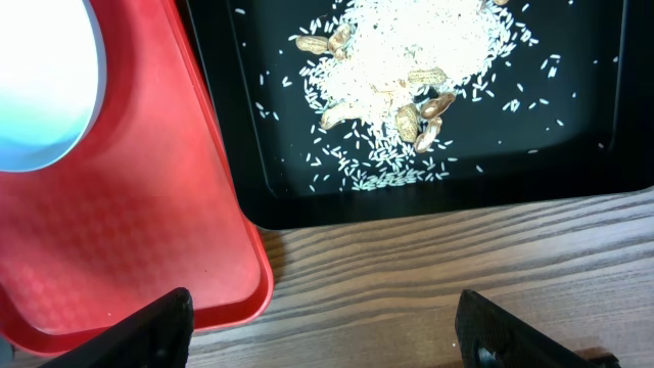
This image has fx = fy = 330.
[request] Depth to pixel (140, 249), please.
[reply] 11.6 in.
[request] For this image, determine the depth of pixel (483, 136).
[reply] 9.1 in.
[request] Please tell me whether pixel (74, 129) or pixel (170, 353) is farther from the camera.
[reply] Pixel (74, 129).
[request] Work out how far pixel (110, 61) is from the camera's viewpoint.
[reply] 9.7 in.
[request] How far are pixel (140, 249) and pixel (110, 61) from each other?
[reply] 6.2 in.
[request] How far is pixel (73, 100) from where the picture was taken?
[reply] 10.1 in.
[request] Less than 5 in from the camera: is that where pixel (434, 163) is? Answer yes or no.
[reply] No.
